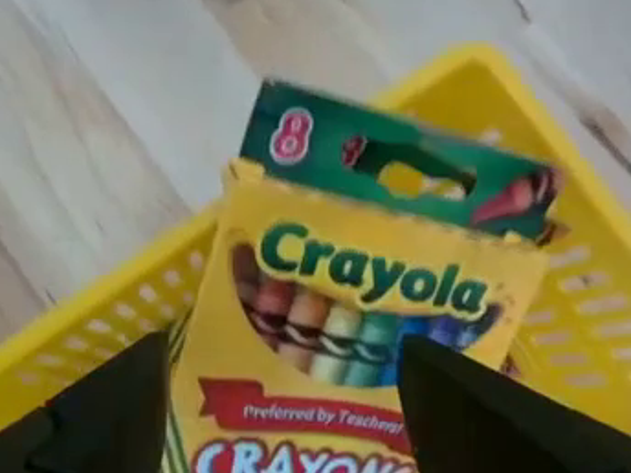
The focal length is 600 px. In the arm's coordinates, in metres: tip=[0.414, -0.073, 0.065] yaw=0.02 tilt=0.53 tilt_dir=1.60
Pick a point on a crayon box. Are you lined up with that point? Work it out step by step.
Crayon box: at (351, 264)
Spot straight below the gripper: (282, 357)
Error right in the image ≈ 0.013 m
Error up in the image ≈ 0.018 m
Image right, in the arm's axes = (cos(yaw), sin(yaw)) = (cos(0.02), sin(0.02)) = (1.000, 0.020)
Image up, in the arm's axes = (-sin(yaw), cos(yaw)) = (-0.020, 1.000)
Move = error right × image right + error up × image up = 0.013 × (1.000, 0.020) + 0.018 × (-0.020, 1.000) = (0.013, 0.018) m
Goal = tip + move = (0.414, -0.073) + (0.013, 0.018) = (0.427, -0.055) m
Distance to move = √(0.013² + 0.018²) = 0.022 m
Lined up (within 0.02 m)? 0.022 ≥ 0.02, so no
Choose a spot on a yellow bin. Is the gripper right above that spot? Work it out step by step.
Yellow bin: at (624, 352)
Spot straight below the gripper: (282, 357)
Error right in the image ≈ 0.090 m
Error up in the image ≈ 0.000 m
Image right, in the arm's axes = (cos(yaw), sin(yaw)) = (cos(0.02), sin(0.02)) = (1.000, 0.020)
Image up, in the arm's axes = (-sin(yaw), cos(yaw)) = (-0.020, 1.000)
Move = error right × image right + error up × image up = 0.090 × (1.000, 0.020) + 0.000 × (-0.020, 1.000) = (0.090, 0.002) m
Goal = tip + move = (0.414, -0.073) + (0.090, 0.002) = (0.504, -0.071) m
Distance to move = √(0.090² + 0.002²) = 0.090 m
Lined up (within 0.02 m)? 0.090 ≥ 0.02, so no
